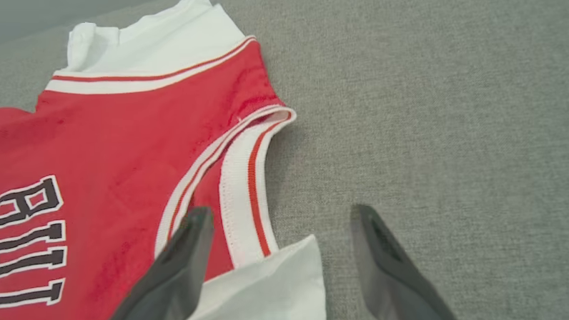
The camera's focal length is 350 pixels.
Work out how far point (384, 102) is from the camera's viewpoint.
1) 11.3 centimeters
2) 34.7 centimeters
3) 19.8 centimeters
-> 3
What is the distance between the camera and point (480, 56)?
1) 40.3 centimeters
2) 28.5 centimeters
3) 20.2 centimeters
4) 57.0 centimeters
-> 3
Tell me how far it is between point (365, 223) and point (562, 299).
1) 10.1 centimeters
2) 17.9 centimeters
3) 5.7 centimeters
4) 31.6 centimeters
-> 1
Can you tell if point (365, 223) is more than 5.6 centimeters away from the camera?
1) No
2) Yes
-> 2
